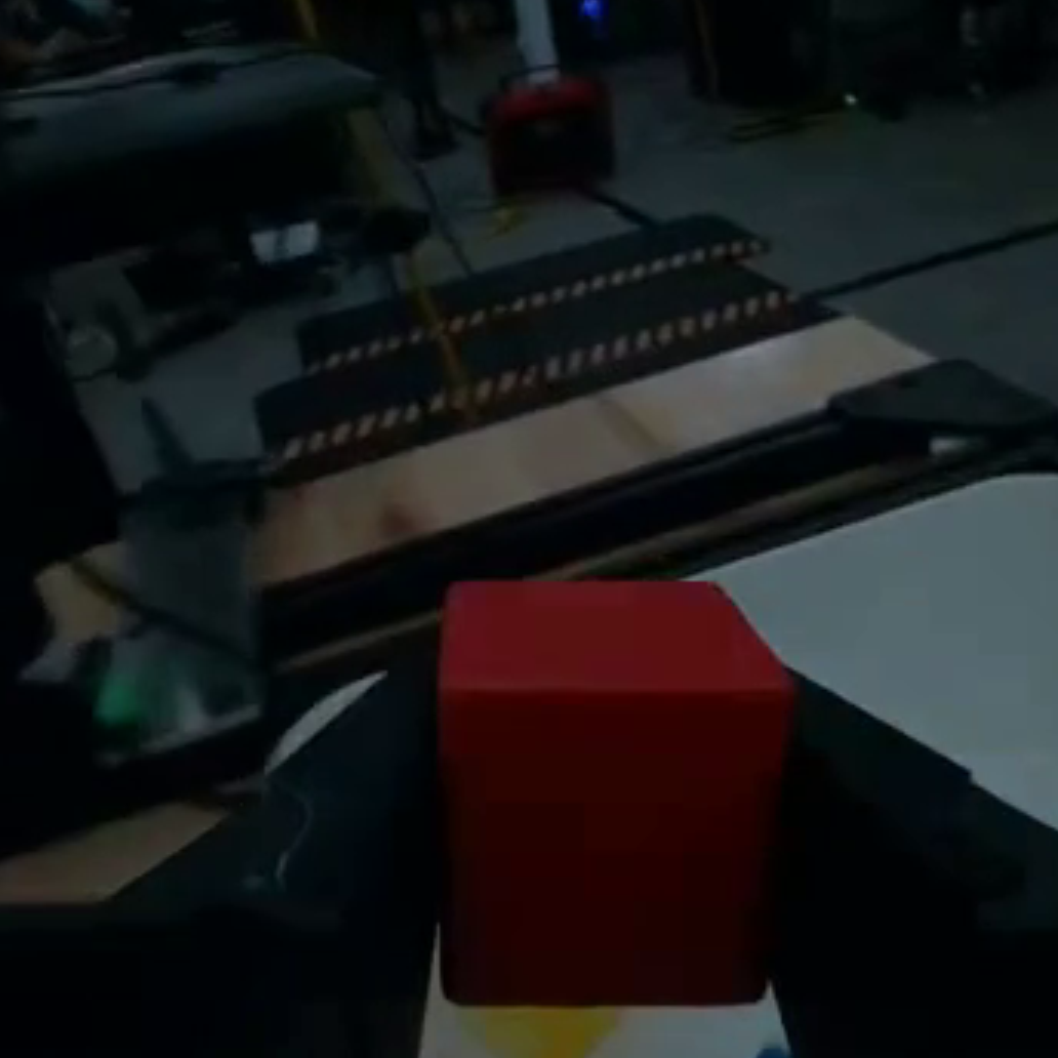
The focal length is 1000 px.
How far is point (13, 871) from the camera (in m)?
0.30
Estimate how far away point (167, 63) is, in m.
0.79
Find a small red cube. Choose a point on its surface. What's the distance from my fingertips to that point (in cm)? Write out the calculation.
Where the fingertips would meet: pixel (593, 693), depth ≈ 10.9 cm
Small red cube: pixel (613, 782), depth ≈ 8.2 cm
Ahead = object depth - fingertip depth = 8.2 - 10.9 = -2.7 cm
Right of the fingertips ≈ -0.1 cm
Down from the fingertips ≈ 0.3 cm
Distance = √(ahead² + right² + down²) = √((-2.7)² + (-0.1)² + 0.3²) = 2.7 cm
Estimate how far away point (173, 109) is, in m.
0.61
